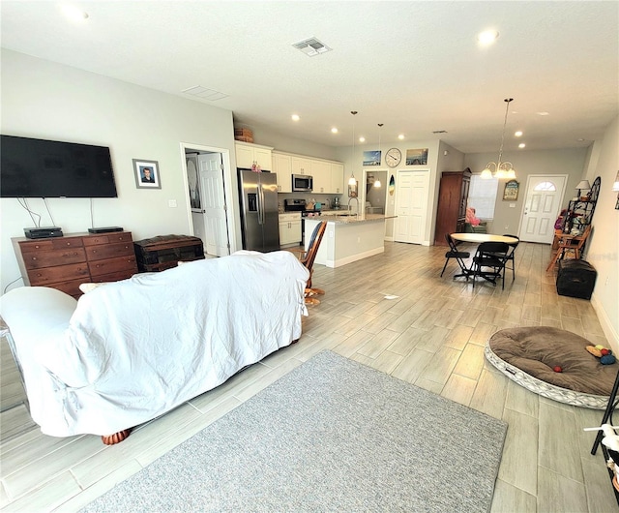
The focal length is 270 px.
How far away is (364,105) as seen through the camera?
4.55 meters

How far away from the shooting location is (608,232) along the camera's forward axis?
379cm

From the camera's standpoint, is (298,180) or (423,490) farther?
(298,180)

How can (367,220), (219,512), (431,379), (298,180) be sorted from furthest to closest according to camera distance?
1. (298,180)
2. (367,220)
3. (431,379)
4. (219,512)

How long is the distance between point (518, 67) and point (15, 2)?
187 inches

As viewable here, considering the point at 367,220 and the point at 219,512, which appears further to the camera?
the point at 367,220

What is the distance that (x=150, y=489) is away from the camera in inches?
53.8

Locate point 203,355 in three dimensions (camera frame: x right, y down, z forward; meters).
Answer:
(-0.77, 0.72, 1.96)

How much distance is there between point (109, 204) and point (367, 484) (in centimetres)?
434

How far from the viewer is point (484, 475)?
143cm

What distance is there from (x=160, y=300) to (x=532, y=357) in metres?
3.03

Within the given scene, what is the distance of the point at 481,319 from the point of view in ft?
10.7

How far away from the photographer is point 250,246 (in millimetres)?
5883

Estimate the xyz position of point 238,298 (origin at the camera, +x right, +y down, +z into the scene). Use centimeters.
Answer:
(-56, 33, 212)

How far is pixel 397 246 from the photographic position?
304 inches

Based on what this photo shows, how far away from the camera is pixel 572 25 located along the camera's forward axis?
7.52 feet

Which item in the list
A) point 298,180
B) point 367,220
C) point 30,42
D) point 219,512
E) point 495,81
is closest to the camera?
point 219,512

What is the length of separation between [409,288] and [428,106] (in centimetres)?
303

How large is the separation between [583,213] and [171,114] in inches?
348

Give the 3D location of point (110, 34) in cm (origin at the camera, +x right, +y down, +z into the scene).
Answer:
(-190, -212, 259)

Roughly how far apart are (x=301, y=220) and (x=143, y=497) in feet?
22.0

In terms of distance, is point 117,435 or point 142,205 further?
point 142,205

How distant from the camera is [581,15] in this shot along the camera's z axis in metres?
2.16
